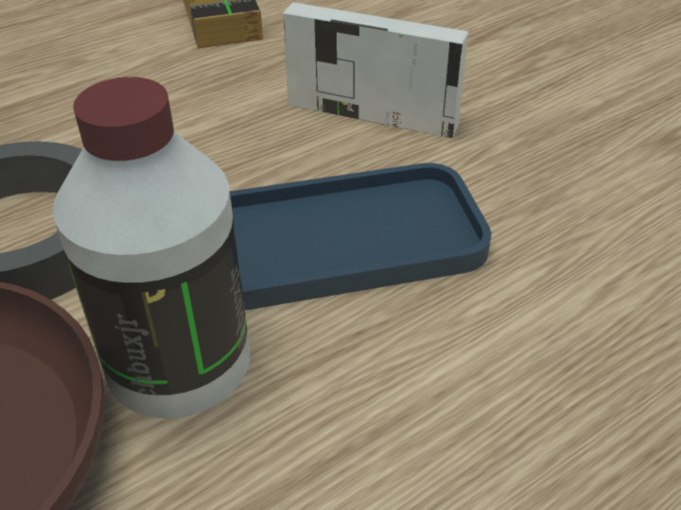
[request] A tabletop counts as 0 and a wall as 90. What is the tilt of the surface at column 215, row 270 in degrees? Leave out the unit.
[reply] 90
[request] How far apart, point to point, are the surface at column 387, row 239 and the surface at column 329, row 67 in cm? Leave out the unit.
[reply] 12.5
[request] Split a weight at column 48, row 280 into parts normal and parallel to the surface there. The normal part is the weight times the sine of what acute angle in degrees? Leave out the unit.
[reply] 0
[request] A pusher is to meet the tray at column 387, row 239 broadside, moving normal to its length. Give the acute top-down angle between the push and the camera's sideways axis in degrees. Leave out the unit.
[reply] 77
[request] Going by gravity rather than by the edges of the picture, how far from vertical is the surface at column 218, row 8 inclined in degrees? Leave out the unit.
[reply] 90
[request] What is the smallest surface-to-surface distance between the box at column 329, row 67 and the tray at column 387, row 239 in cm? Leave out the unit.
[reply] 4.2
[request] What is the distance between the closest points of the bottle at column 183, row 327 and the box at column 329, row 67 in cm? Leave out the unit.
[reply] 17.1
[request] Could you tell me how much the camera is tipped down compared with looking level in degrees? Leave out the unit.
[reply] 43
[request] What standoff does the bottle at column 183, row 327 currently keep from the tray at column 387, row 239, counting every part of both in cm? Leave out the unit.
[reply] 0.3
